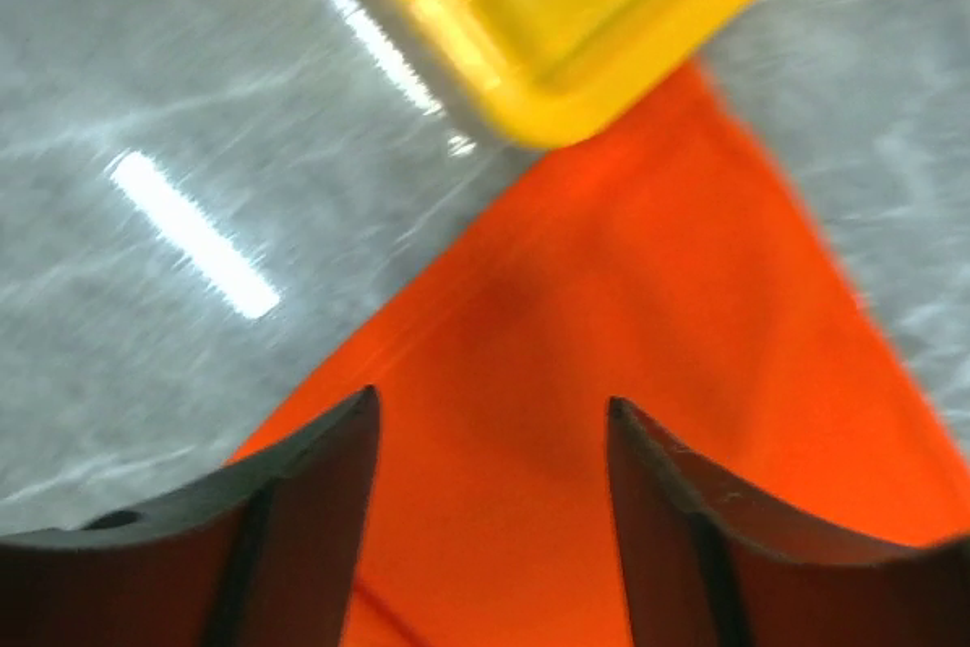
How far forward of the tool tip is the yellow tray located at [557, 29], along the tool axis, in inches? About 4.7 in
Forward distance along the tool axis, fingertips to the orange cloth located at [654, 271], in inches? About 3.2 in
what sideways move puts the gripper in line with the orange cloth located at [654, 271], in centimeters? Right by 5.4 cm
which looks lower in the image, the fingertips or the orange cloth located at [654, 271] The fingertips
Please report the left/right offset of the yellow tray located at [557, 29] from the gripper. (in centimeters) Right by 1.7 cm
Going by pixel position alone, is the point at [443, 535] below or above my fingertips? Below
